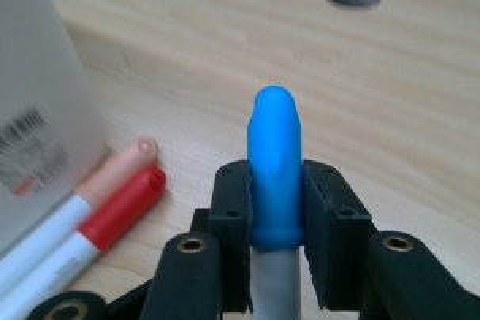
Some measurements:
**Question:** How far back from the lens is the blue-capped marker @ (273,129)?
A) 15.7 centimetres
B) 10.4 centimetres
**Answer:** B)

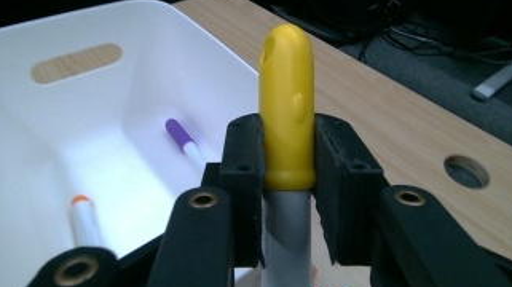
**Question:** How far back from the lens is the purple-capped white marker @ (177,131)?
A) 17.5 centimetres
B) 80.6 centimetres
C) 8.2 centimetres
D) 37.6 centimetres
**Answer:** D)

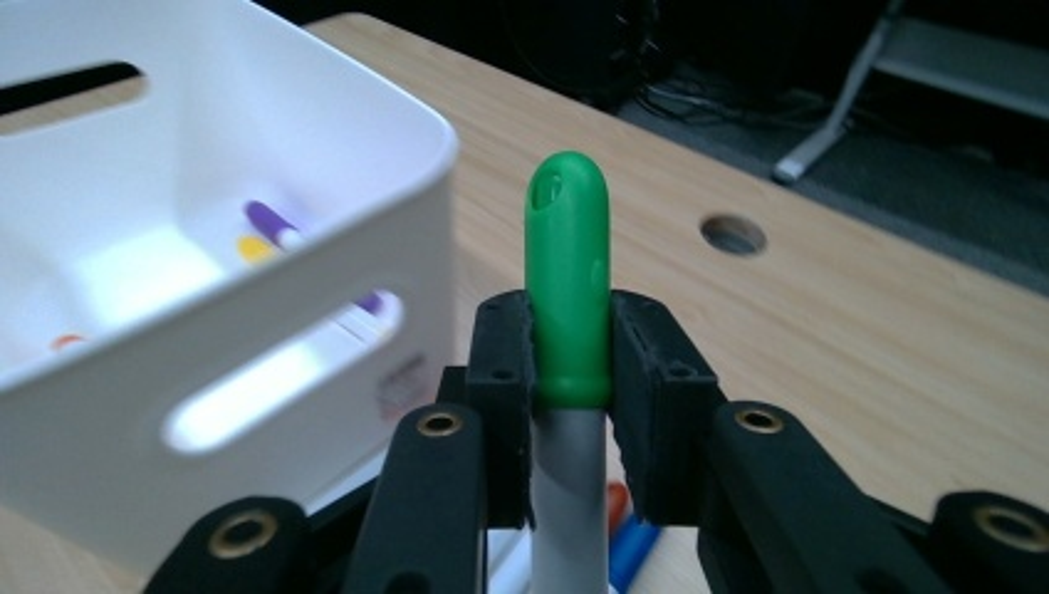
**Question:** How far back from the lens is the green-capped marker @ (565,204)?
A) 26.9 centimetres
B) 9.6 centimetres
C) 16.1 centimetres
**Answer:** B)

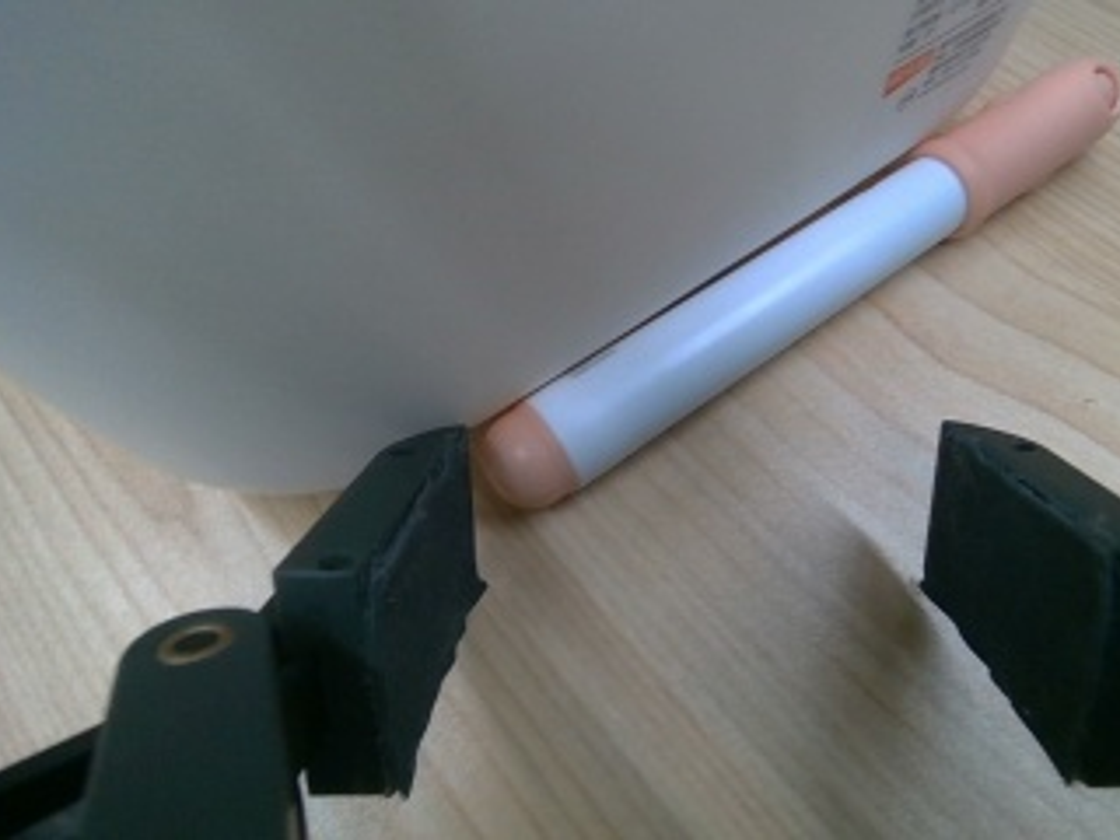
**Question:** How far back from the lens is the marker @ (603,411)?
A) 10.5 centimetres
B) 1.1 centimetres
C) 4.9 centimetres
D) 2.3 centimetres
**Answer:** A)

